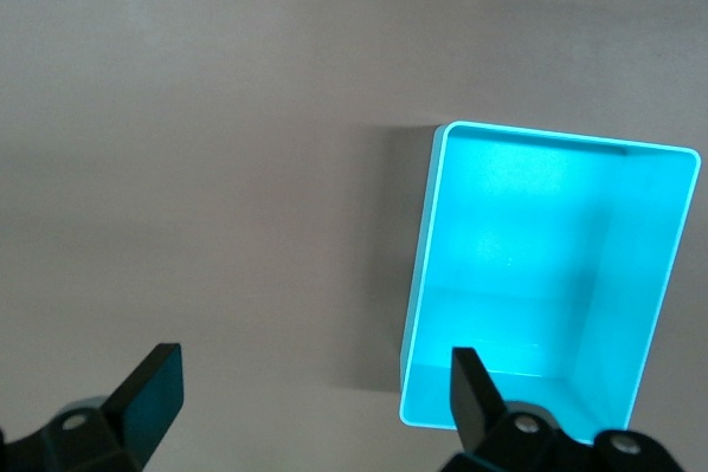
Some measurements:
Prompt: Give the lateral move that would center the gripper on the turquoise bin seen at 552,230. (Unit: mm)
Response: 240 millimeters to the right

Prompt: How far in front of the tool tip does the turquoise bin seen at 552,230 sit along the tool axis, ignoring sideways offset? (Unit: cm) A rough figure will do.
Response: 35 centimeters

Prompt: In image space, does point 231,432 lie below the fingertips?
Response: yes

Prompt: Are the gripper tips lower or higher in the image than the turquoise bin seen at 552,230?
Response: lower

